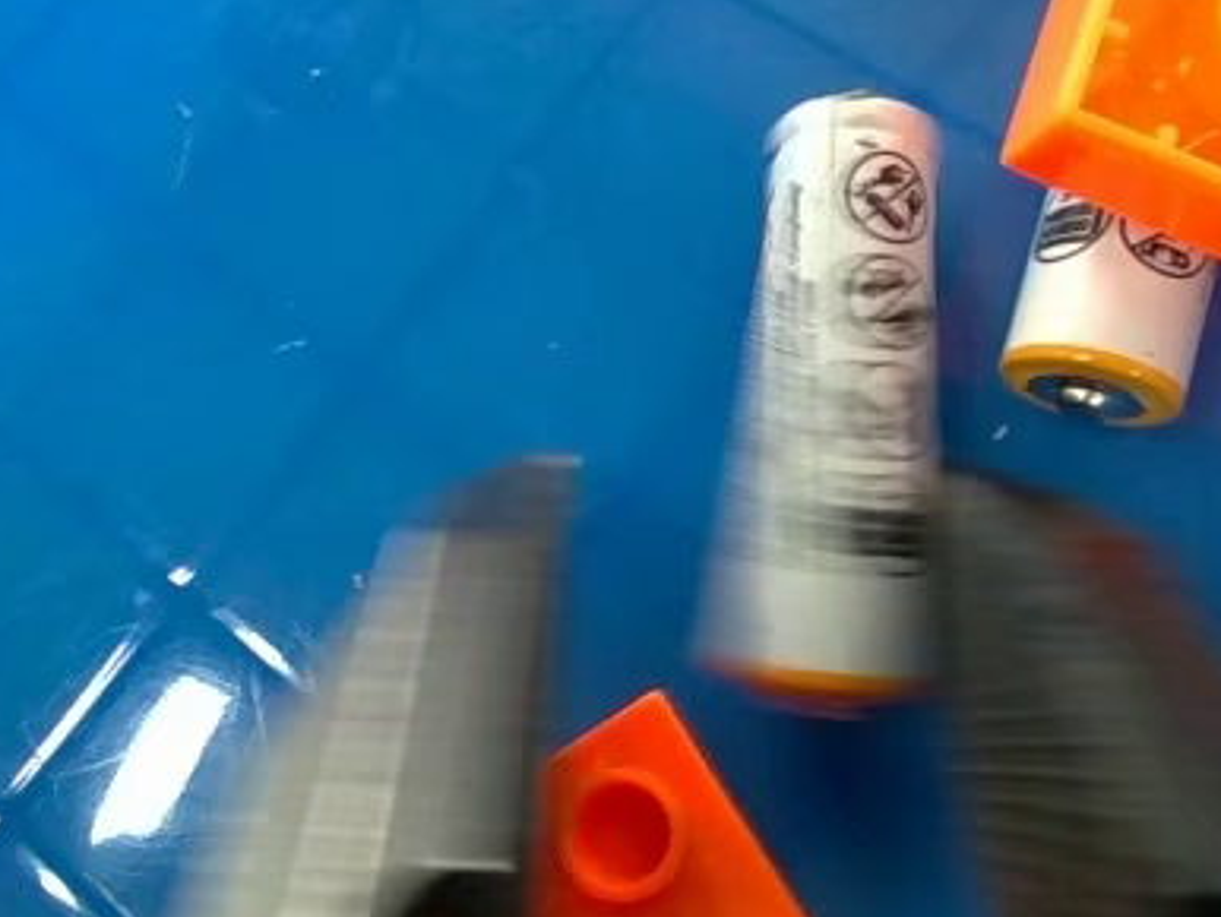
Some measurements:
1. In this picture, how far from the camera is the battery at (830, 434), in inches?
approximately 4.0 in
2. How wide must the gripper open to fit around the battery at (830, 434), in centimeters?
approximately 1.6 cm
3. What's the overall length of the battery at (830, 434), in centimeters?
approximately 5.3 cm
